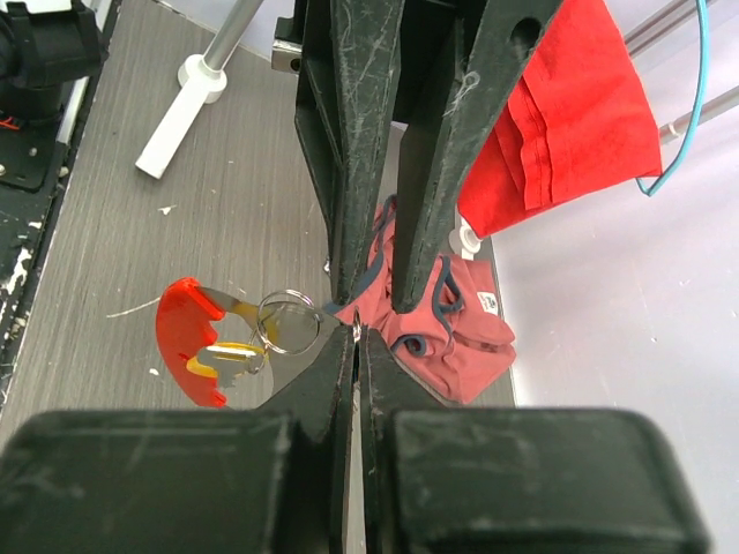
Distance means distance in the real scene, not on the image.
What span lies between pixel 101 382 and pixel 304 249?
11.56 inches

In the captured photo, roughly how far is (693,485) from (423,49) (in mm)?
675

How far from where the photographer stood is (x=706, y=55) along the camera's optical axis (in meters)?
0.434

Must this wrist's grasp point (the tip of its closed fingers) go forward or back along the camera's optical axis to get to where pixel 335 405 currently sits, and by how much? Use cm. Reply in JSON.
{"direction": "back", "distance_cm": 6.7}

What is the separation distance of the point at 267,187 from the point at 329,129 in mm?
509

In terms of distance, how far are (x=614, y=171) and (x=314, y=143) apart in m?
0.465

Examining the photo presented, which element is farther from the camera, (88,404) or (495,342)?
(495,342)

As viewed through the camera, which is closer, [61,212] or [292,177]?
[61,212]

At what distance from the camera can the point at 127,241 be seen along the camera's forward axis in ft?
1.590

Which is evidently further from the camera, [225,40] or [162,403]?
[225,40]

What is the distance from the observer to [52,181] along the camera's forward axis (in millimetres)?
461

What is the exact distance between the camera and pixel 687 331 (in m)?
0.613

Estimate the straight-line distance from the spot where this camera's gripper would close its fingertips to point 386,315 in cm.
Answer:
47.4

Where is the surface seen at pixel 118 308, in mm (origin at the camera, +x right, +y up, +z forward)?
(-248, -27, 457)

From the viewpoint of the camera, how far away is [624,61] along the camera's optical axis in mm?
469

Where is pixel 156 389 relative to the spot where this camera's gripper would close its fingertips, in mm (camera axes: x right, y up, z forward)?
(-204, -90, 301)

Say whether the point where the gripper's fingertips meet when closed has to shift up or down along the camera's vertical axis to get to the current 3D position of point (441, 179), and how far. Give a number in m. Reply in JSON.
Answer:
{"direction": "up", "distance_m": 0.046}

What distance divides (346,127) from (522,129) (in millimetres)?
481

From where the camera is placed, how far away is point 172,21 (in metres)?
0.630

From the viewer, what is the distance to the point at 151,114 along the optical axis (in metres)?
0.557

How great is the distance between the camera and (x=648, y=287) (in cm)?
66.7

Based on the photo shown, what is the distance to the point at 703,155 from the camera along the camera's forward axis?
0.646 metres

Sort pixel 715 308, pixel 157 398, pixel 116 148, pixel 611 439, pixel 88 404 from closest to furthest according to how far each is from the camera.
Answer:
pixel 611 439, pixel 88 404, pixel 157 398, pixel 116 148, pixel 715 308

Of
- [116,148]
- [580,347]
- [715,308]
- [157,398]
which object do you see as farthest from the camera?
[580,347]

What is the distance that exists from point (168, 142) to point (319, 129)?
44.1 cm

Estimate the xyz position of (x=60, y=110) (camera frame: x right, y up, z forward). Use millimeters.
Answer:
(-322, 183, 478)

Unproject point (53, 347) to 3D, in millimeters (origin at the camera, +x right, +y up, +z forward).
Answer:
(-284, -61, 412)
